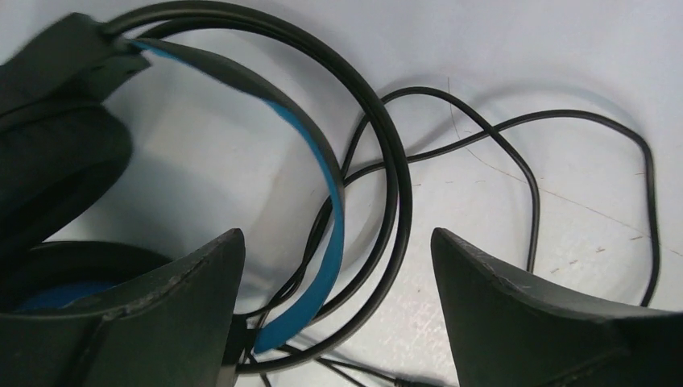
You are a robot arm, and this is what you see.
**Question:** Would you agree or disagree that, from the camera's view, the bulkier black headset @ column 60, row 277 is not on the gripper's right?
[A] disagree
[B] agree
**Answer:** [B] agree

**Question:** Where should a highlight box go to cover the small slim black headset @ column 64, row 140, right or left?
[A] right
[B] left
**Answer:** [B] left

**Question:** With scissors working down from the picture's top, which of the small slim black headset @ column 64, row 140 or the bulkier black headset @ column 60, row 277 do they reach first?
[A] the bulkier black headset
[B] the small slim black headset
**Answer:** [B] the small slim black headset

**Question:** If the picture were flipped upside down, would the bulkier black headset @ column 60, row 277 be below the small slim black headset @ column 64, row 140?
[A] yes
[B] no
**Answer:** [B] no

